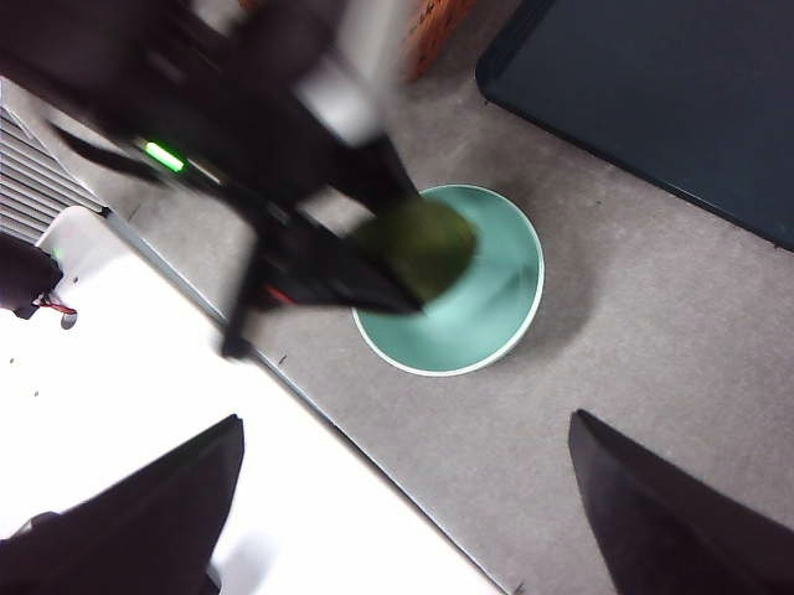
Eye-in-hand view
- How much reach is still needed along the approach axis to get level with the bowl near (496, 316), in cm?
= 23.9
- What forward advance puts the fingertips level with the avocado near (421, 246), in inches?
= 4.9
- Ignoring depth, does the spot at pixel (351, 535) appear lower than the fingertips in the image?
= yes
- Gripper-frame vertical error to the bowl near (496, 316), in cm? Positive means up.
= -7.6
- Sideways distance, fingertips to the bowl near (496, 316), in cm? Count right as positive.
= +6.0
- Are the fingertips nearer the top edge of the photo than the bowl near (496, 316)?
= no
